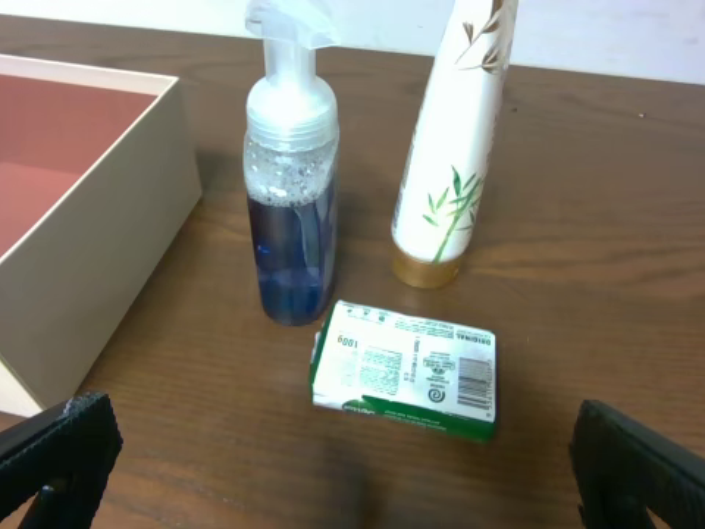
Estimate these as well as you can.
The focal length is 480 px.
How far is point [2, 85] from me, looking through this camera? (in mm) -> 317 mm
How far away from the viewer does point [461, 435] sit? (in mm) -> 239 mm
Is point [213, 109] further away from the camera than point [551, 52]? Write 1 for yes and 0 for no. -> 0
Estimate how far from the lens point [671, 253] is. (in mm) -> 343 mm
Depth reading at point [572, 147]? (in mm) -> 435 mm
